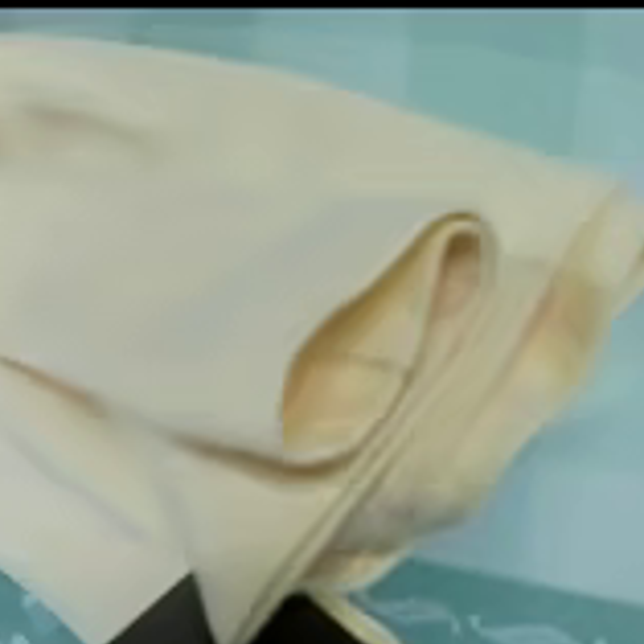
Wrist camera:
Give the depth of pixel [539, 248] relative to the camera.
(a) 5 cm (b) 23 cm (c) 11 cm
(b) 23 cm
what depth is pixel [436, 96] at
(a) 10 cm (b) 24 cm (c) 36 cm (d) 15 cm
(b) 24 cm
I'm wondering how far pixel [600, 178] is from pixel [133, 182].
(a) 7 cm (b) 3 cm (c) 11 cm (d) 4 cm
(c) 11 cm
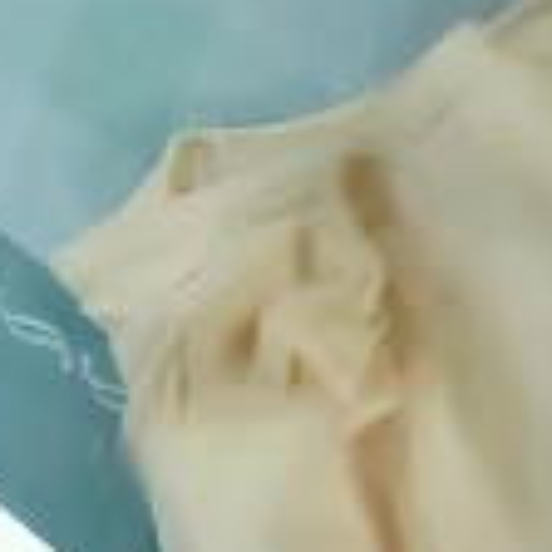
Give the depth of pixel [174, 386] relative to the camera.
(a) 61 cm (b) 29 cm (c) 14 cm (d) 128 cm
(b) 29 cm
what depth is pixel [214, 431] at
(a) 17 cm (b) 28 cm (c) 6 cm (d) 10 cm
(b) 28 cm
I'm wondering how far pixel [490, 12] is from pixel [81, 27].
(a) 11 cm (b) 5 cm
(a) 11 cm
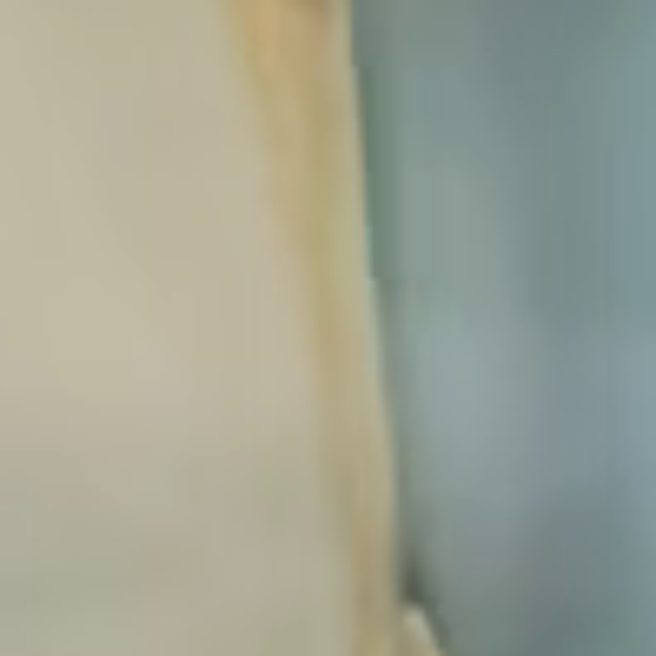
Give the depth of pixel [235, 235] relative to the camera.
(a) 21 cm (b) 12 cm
(a) 21 cm
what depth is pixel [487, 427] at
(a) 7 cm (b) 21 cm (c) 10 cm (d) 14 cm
(b) 21 cm
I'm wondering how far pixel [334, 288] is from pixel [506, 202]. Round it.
3 cm.
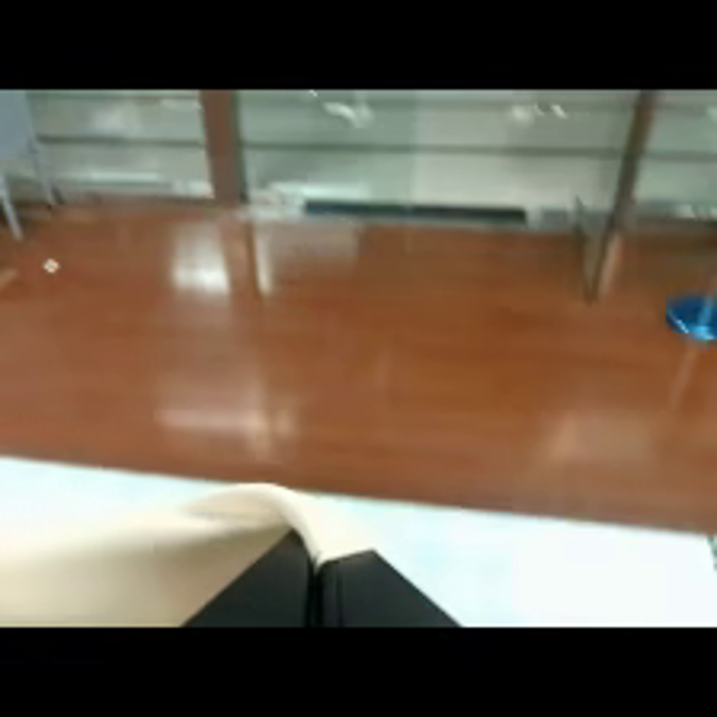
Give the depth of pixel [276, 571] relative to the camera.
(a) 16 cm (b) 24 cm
(a) 16 cm
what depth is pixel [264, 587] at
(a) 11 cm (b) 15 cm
(b) 15 cm
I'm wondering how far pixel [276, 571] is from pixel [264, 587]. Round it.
1 cm.
